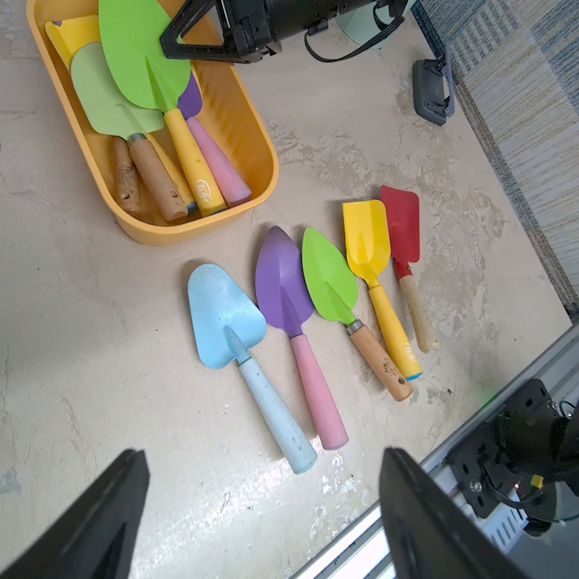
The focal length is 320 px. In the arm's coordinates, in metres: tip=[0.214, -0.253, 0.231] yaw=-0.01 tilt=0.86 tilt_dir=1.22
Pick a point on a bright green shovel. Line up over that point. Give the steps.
Bright green shovel: at (139, 54)
Going straight down, the gripper lands at: (178, 421)
Offset right in the image ≈ -0.066 m
Offset up in the image ≈ 0.292 m
Image right, in the arm's axes = (cos(yaw), sin(yaw)) = (cos(-0.01), sin(-0.01)) = (1.000, -0.010)
Image up, in the arm's axes = (-sin(yaw), cos(yaw)) = (0.010, 1.000)
Move = offset right · image right + offset up · image up = -0.066 · (1.000, -0.010) + 0.292 · (0.010, 1.000) = (-0.063, 0.293) m
New position = tip + move = (0.214, -0.253) + (-0.063, 0.293) = (0.151, 0.040) m
Length of the move = √((-0.063)² + 0.293²) = 0.300 m
Already lined up (within 0.02 m)? 0.300 ≥ 0.02, so no
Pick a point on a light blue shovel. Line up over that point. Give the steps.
Light blue shovel: at (226, 321)
Going straight down, the gripper lands at: (178, 421)
Offset right in the image ≈ 0.036 m
Offset up in the image ≈ 0.083 m
Image right, in the arm's axes = (cos(yaw), sin(yaw)) = (cos(-0.01), sin(-0.01)) = (1.000, -0.010)
Image up, in the arm's axes = (-sin(yaw), cos(yaw)) = (0.010, 1.000)
Move = offset right · image right + offset up · image up = 0.036 · (1.000, -0.010) + 0.083 · (0.010, 1.000) = (0.037, 0.083) m
New position = tip + move = (0.214, -0.253) + (0.037, 0.083) = (0.251, -0.170) m
Length of the move = √(0.037² + 0.083²) = 0.091 m
Already lined up (within 0.02 m)? 0.091 ≥ 0.02, so no
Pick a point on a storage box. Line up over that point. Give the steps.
Storage box: at (199, 228)
Going straight down, the gripper lands at: (178, 421)
Offset right in the image ≈ 0.000 m
Offset up in the image ≈ 0.148 m
Image right, in the arm's axes = (cos(yaw), sin(yaw)) = (cos(-0.01), sin(-0.01)) = (1.000, -0.010)
Image up, in the arm's axes = (-sin(yaw), cos(yaw)) = (0.010, 1.000)
Move = offset right · image right + offset up · image up = 0.000 · (1.000, -0.010) + 0.148 · (0.010, 1.000) = (0.001, 0.148) m
New position = tip + move = (0.214, -0.253) + (0.001, 0.148) = (0.215, -0.105) m
Length of the move = √(0.001² + 0.148²) = 0.148 m
Already lined up (within 0.02 m)? 0.148 ≥ 0.02, so no
